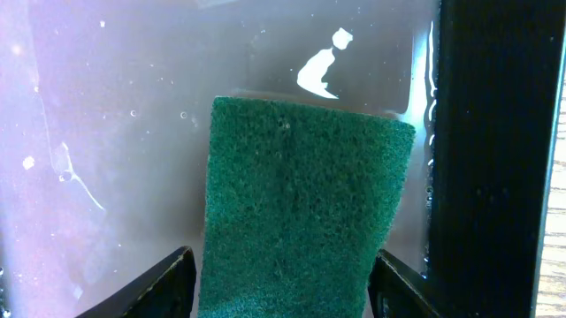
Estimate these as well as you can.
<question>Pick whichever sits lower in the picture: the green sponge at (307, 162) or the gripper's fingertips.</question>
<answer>the gripper's fingertips</answer>
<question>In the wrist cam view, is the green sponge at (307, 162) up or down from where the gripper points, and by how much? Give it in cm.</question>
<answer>up: 3.8</answer>
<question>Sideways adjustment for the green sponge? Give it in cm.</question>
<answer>right: 0.7</answer>
